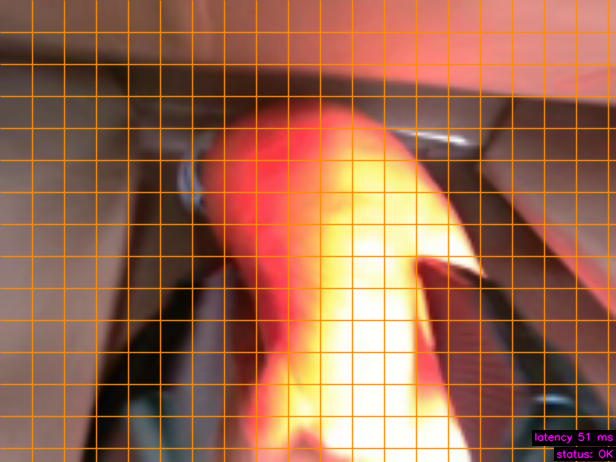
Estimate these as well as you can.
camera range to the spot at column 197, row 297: 7.8 centimetres
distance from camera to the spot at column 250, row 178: 11.1 centimetres
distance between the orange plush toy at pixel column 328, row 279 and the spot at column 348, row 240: 1.1 centimetres
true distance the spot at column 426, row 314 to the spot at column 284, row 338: 3.9 centimetres
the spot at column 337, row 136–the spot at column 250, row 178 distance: 2.9 centimetres
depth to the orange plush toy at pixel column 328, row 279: 8.8 centimetres
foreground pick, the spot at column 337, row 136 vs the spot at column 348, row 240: The spot at column 348, row 240
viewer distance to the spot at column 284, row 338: 8.7 centimetres
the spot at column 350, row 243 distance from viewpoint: 9.2 centimetres
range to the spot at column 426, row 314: 10.0 centimetres
